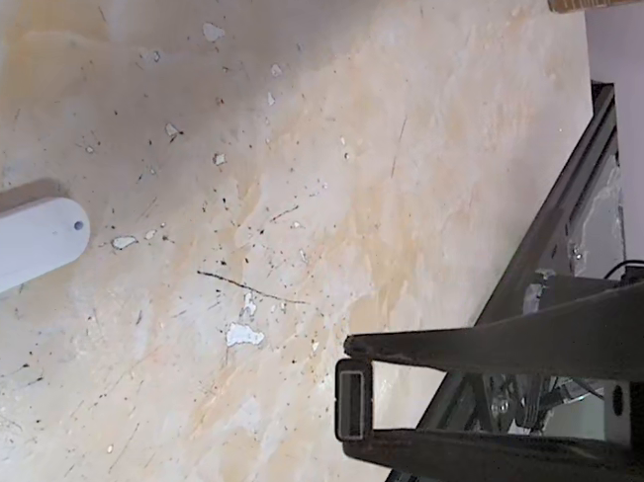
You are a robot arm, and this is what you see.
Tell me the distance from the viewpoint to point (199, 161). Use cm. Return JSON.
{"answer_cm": 23.2}
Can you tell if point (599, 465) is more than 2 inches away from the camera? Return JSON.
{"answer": true}
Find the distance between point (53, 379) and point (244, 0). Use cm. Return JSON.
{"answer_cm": 14.1}
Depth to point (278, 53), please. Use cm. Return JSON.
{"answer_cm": 26.4}
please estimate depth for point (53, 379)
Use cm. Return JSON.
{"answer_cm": 19.0}
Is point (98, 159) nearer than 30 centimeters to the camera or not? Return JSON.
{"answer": true}
